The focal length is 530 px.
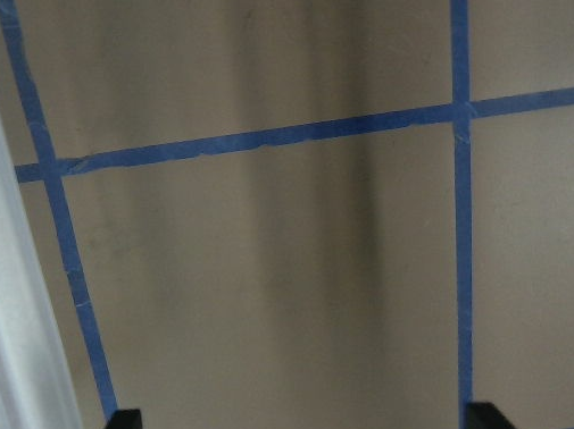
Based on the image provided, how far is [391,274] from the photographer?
0.334 meters

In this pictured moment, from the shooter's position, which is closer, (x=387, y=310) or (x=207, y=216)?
(x=207, y=216)

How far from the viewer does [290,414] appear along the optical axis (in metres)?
0.355

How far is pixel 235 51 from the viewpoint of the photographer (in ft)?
0.945

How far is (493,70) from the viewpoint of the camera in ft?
1.005

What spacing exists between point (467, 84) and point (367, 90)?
2.26 inches

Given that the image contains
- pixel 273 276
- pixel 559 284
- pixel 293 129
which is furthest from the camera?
pixel 559 284

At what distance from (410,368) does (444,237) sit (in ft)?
0.303

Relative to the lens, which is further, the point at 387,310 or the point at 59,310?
the point at 387,310

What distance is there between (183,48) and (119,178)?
81 mm

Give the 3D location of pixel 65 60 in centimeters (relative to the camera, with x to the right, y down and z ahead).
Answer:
(-11.8, -8.2, 27.9)

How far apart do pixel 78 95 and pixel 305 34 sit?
5.02 inches

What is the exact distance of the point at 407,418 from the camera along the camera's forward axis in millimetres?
366

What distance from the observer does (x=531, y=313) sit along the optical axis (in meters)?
0.353

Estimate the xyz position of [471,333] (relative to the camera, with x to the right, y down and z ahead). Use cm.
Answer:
(12.1, 7.8, 35.2)

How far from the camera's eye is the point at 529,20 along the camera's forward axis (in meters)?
0.301

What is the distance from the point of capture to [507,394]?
0.369 m

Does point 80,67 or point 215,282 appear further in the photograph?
point 215,282

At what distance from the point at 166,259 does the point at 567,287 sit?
0.845 ft

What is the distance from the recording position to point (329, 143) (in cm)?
30.7

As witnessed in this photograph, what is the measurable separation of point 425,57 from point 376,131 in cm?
4.8

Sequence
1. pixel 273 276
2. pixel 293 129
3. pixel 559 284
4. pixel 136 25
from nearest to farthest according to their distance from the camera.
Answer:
1. pixel 136 25
2. pixel 293 129
3. pixel 273 276
4. pixel 559 284

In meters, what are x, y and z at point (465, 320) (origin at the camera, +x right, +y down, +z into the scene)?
(0.116, 0.069, 0.349)
